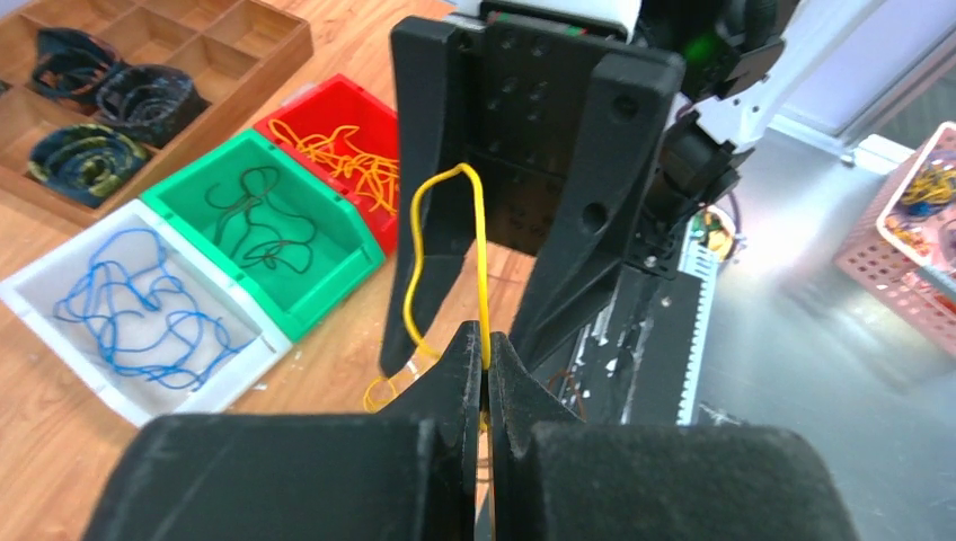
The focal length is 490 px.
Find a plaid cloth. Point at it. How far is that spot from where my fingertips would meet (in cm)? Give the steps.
Where the fingertips would meet: pixel (484, 336), depth ≈ 14.9 cm
Plaid cloth: pixel (88, 158), depth ≈ 47.3 cm
Forward = object depth − fingertip depth = 47.3 − 14.9 = 32.4 cm
Right of the fingertips ≈ -39.1 cm
Down from the fingertips ≈ -13.4 cm
Straight-line distance = √(forward² + right² + down²) = √(32.4² + (-39.1)² + (-13.4)²) = 52.5 cm
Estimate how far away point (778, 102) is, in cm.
43.5
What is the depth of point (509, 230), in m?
0.20
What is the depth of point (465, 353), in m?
0.12
